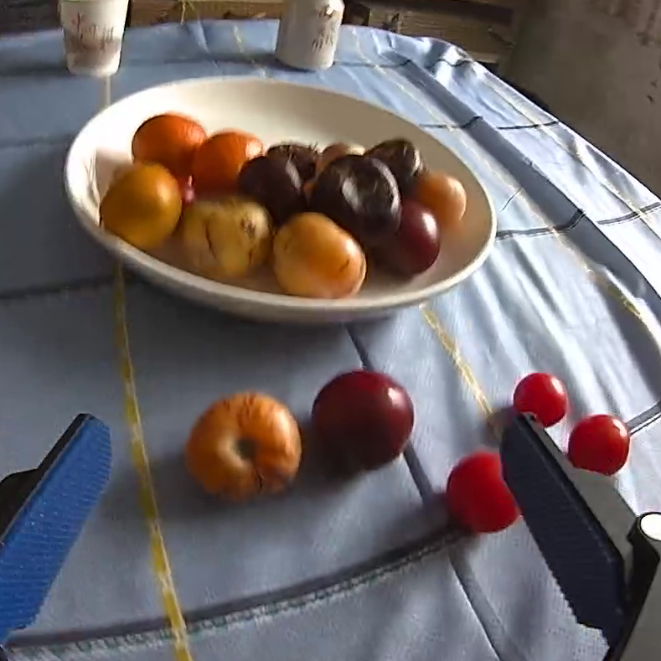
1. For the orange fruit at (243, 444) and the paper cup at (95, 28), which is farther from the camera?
the paper cup
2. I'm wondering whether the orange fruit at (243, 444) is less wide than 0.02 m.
no
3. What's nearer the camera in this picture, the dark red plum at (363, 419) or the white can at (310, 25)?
the dark red plum
